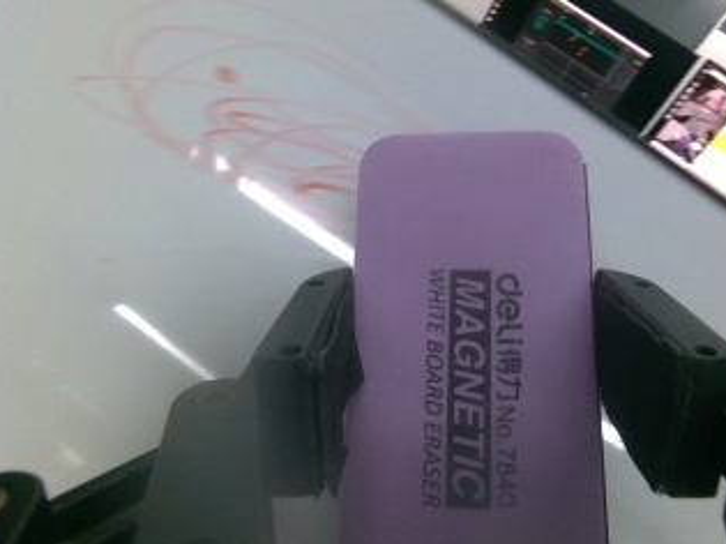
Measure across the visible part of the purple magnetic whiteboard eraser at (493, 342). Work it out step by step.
Actual span ≈ 4.3 cm
Edges: (358, 342), (591, 342)
Apparent span = 591 - 358 = 233 px
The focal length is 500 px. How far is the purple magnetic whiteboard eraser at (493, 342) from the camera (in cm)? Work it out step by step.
Distance from the camera = focal length · actual span / apparent span = 500 · 4.3 / 233 = 9.2 cm
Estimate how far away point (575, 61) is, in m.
1.451
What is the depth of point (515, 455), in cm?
8.8
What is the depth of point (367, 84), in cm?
14.1
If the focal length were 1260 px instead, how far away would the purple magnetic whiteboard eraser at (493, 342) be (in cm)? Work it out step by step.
Distance from the camera = focal length · actual span / apparent span = 1260 · 4.3 / 233 = 23.3 cm
